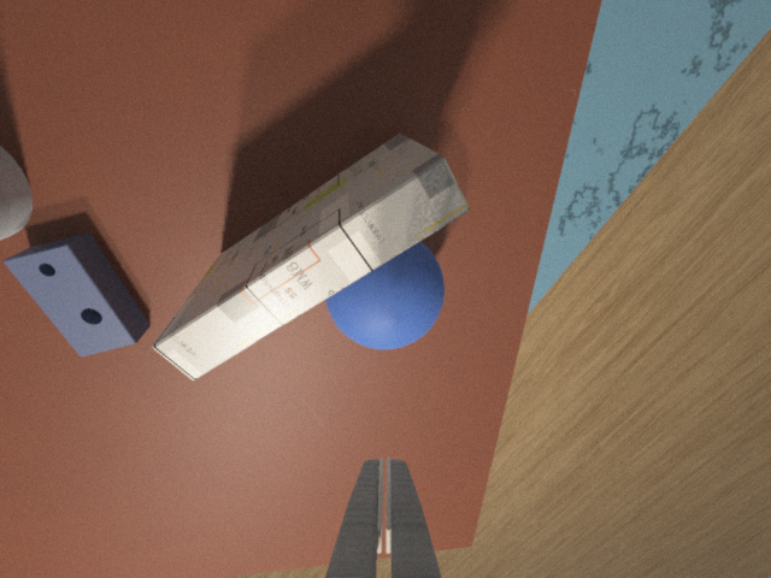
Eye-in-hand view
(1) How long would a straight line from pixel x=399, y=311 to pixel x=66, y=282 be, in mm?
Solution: 165
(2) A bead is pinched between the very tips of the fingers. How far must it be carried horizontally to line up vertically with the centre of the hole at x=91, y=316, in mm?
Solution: 142
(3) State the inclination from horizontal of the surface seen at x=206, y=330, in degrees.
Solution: 0
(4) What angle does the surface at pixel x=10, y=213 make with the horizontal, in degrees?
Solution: 89
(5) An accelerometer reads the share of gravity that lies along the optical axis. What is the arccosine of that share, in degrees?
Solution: 29
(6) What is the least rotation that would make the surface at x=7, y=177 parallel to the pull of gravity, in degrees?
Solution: 0
